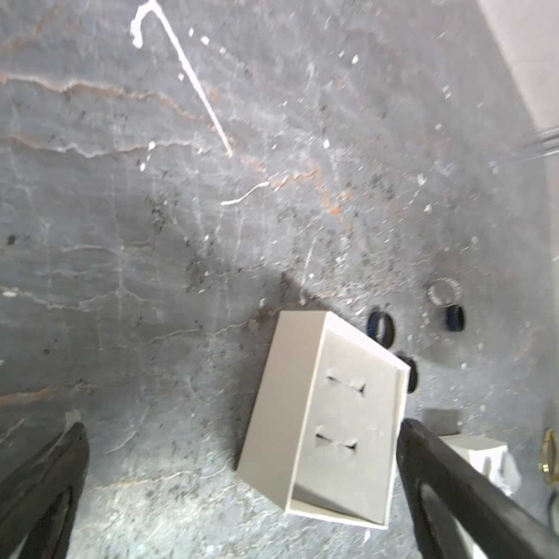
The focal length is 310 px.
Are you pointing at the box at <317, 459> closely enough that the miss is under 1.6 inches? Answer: no
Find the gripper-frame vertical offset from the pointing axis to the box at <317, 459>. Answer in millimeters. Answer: You'd move 43 millimeters down.
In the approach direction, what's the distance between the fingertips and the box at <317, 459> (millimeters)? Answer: Something like 24 millimeters.
